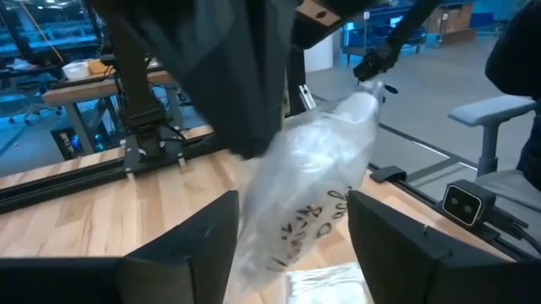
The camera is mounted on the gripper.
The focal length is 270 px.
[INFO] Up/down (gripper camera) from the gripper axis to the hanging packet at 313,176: Up.
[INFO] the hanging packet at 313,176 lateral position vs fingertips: Right 4mm.
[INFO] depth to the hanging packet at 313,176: 93mm.
